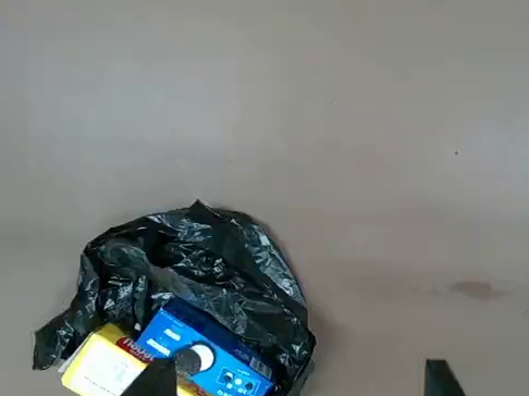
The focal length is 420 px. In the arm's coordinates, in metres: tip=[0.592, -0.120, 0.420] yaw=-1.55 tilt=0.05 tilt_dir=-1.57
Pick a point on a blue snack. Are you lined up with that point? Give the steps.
Blue snack: pixel (210, 359)
Going straight down, the gripper lands at: (309, 227)
Error right in the image ≈ -0.129 m
Error up in the image ≈ -0.164 m
Image right, in the arm's axes = (cos(yaw), sin(yaw)) = (cos(-1.55), sin(-1.55)) = (0.021, -1.000)
Image up, in the arm's axes = (-sin(yaw), cos(yaw)) = (1.000, 0.021)
Move = error right × image right + error up × image up = -0.129 × (0.021, -1.000) + (-0.164) × (1.000, 0.021) = (-0.167, 0.126) m
Goal = tip + move = (0.592, -0.120) + (-0.167, 0.126) = (0.425, 0.006) m
Length of the move = √((-0.167)² + 0.126²) = 0.209 m
Lined up (within 0.02 m)? 0.209 ≥ 0.02, so no
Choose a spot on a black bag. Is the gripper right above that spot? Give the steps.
Black bag: pixel (225, 256)
Going straight down, the gripper lands at: (309, 227)
Error right in the image ≈ -0.097 m
Error up in the image ≈ -0.023 m
Image right, in the arm's axes = (cos(yaw), sin(yaw)) = (cos(-1.55), sin(-1.55)) = (0.021, -1.000)
Image up, in the arm's axes = (-sin(yaw), cos(yaw)) = (1.000, 0.021)
Move = error right × image right + error up × image up = -0.097 × (0.021, -1.000) + (-0.023) × (1.000, 0.021) = (-0.025, 0.097) m
Goal = tip + move = (0.592, -0.120) + (-0.025, 0.097) = (0.567, -0.023) m
Length of the move = √((-0.025)² + 0.097²) = 0.100 m
Lined up (within 0.02 m)? 0.100 ≥ 0.02, so no
